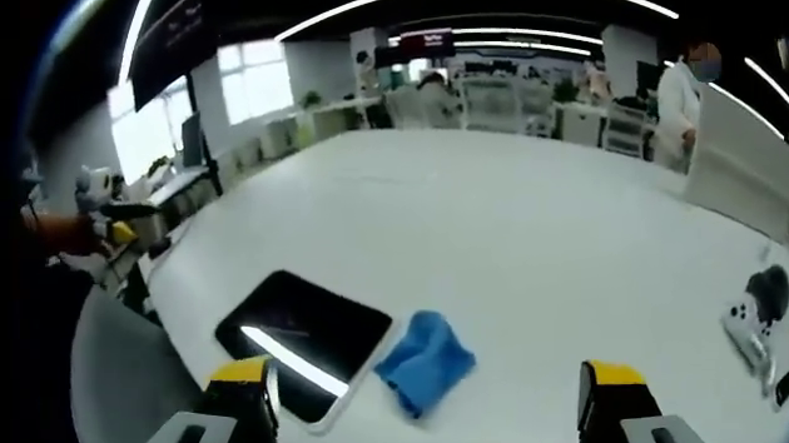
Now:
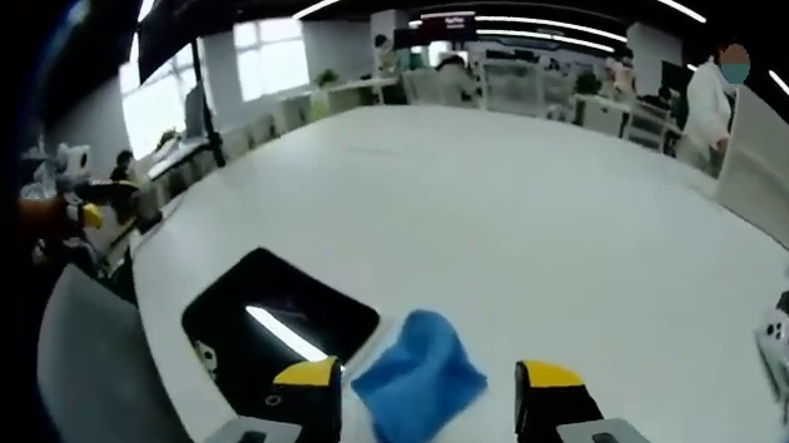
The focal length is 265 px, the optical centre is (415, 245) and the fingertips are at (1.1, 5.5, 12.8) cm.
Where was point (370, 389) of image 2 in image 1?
[390, 370]
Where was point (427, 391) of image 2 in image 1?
[431, 368]
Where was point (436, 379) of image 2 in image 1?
[437, 359]
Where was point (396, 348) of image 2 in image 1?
[407, 338]
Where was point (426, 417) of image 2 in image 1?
[432, 383]
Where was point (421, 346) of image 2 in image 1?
[425, 336]
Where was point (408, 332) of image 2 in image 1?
[416, 326]
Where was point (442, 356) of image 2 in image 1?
[440, 342]
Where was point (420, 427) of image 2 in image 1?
[429, 390]
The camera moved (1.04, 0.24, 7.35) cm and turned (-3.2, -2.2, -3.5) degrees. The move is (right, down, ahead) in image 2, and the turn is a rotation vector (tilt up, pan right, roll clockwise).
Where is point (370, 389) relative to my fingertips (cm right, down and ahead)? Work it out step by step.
Same point in image 1: (390, 370)
Lens distortion: too large to triangulate
Estimated depth: about 16.8 cm
Right of the camera: about -3.2 cm
Down from the camera: about 10.4 cm
From the fingertips = (right, down, depth) - fingertips = (-3.2, 10.4, 16.8) - (1.1, 5.5, 12.8) = (-4.3, 4.9, 4.0) cm
Between the fingers? no
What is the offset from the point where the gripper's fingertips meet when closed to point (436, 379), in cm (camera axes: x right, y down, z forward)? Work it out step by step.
Same point in image 1: (437, 359)
Lens distortion: too large to triangulate
Estimated depth: about 16.3 cm
Right of the camera: about 1.4 cm
Down from the camera: about 9.1 cm
From the fingertips = (right, down, depth) - fingertips = (1.4, 9.1, 16.3) - (1.1, 5.5, 12.8) = (0.3, 3.6, 3.5) cm
Between the fingers? no
